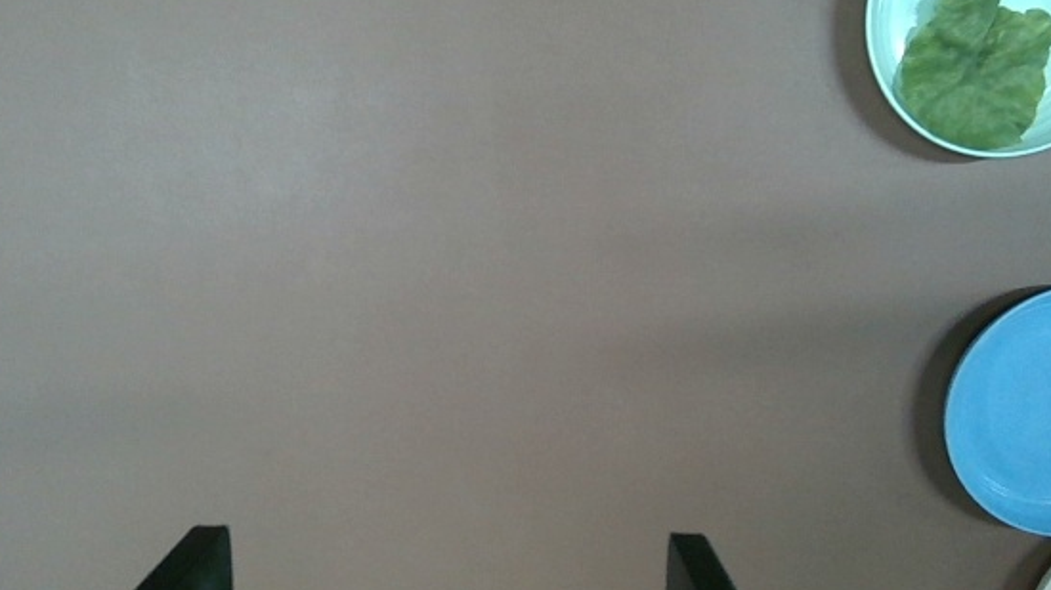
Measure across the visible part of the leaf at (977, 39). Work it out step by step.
Real span ≈ 9.1 cm
Opposite edges: (934, 14), (1045, 80)
Span in the image = √((1045 - 934)² + (80 - 14)²) = 129 px
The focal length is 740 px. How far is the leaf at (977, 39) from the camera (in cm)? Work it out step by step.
Distance = focal length · real span / span in the image = 740 · 9.1 / 129 = 52.2 cm
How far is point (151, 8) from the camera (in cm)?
54.4
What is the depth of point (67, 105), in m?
0.555
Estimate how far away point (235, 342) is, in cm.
57.8
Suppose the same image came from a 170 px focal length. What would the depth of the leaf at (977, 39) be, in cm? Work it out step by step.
Distance = focal length · real span / span in the image = 170 · 9.1 / 129 = 12.0 cm
